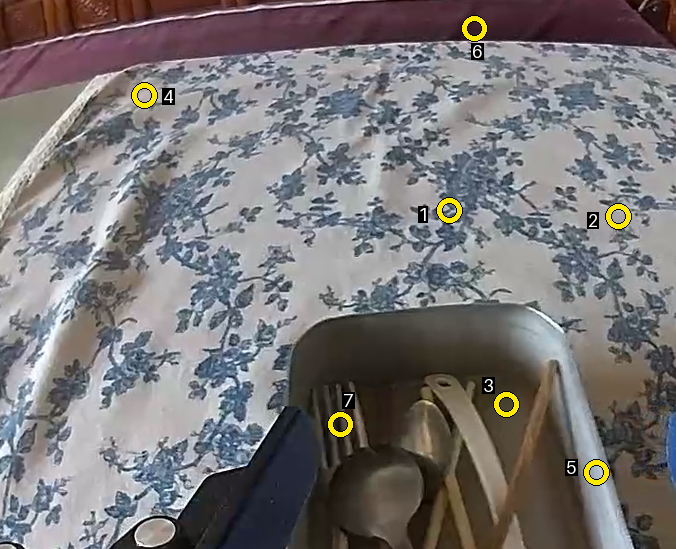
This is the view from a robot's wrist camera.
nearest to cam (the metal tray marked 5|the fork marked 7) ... the metal tray
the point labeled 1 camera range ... 401 millimetres
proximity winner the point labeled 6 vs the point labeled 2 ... the point labeled 2
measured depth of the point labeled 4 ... 606 millimetres
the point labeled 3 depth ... 277 millimetres
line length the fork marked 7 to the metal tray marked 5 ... 122 millimetres
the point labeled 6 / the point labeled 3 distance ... 850 millimetres
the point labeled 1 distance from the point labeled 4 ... 392 millimetres
